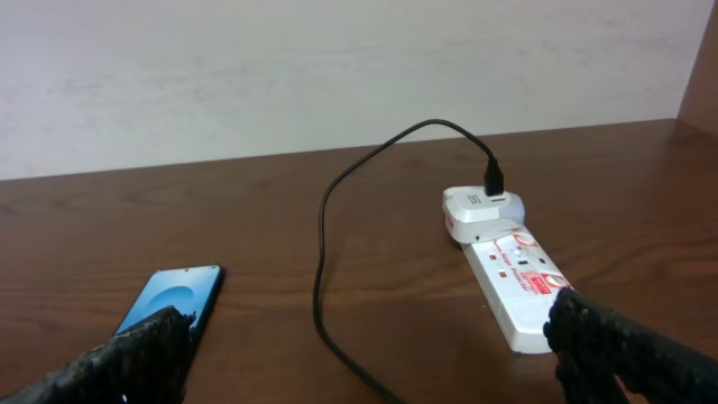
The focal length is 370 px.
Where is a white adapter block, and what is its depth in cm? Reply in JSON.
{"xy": [522, 281], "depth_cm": 29.5}
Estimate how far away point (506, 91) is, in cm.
57.8
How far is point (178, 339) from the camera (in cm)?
9.1
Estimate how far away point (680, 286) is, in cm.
30.7
